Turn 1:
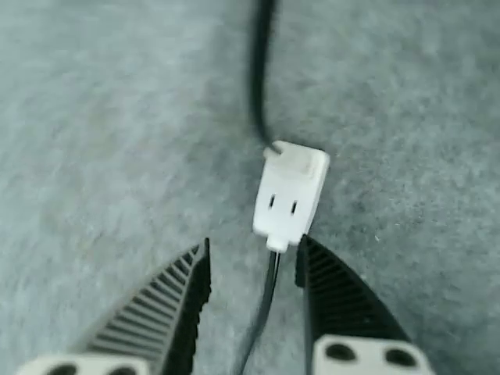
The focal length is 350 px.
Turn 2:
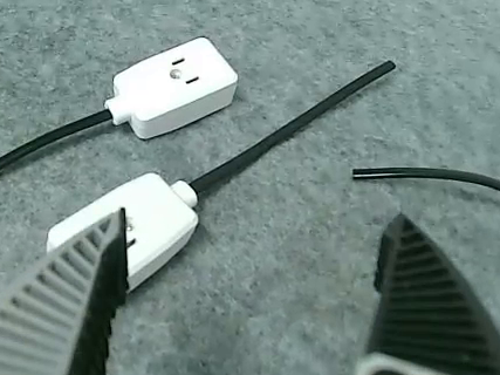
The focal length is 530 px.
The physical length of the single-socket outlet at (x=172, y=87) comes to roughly 0.055m.
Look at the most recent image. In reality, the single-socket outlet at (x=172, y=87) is 0.033m wide.
